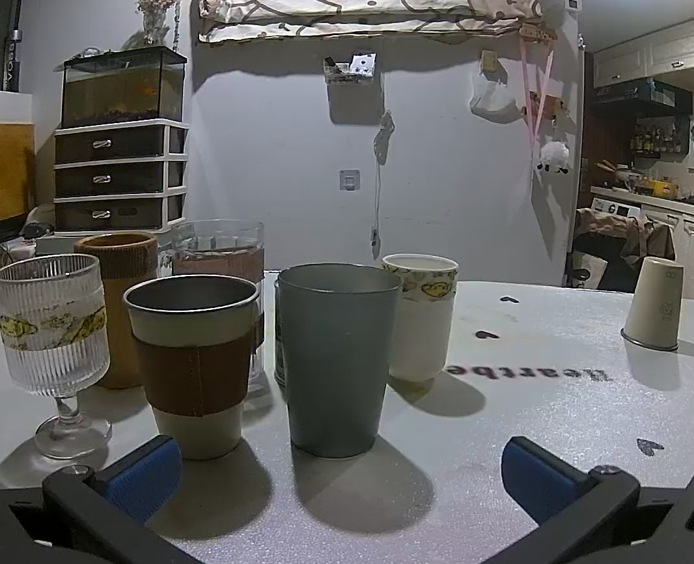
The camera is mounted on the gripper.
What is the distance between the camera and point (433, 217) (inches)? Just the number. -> 52.1
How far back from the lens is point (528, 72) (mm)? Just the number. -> 1199
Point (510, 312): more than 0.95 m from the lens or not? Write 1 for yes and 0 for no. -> 0
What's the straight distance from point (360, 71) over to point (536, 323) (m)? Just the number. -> 0.889
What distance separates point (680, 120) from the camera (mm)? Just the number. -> 2514
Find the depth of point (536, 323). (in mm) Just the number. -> 579
